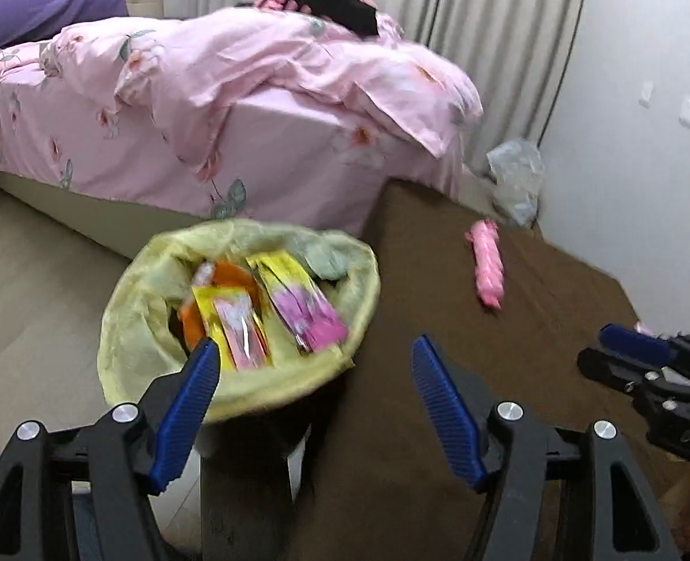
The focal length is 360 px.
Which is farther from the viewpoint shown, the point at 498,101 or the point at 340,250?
the point at 498,101

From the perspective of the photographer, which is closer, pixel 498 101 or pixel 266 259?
pixel 266 259

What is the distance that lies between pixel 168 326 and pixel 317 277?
0.518 feet

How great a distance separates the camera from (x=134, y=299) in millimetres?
274

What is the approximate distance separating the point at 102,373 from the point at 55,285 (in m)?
0.825

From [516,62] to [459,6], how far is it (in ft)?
1.613

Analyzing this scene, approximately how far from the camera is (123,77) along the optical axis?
18.32 inches

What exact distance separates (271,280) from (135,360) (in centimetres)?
14.5

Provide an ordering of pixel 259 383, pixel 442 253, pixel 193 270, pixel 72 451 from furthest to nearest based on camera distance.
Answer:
pixel 442 253
pixel 193 270
pixel 259 383
pixel 72 451

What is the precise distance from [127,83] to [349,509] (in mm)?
678

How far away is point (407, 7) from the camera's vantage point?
5.496 feet

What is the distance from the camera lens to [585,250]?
1.222 m

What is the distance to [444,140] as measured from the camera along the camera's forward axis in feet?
1.602

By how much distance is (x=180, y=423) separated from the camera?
0.252ft

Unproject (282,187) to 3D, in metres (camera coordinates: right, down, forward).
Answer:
(-0.114, -0.170, 0.627)

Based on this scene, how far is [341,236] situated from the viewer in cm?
37.9

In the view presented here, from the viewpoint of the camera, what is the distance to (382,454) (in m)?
0.220

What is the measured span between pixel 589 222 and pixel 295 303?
1.442 metres

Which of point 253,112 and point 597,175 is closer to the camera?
point 253,112

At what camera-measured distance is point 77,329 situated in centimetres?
73.0

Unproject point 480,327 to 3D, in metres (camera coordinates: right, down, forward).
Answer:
(0.140, 0.049, 0.345)

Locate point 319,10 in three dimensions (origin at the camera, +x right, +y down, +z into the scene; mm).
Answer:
(-45, -634, 662)

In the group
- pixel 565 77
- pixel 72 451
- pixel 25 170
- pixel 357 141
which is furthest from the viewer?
pixel 565 77
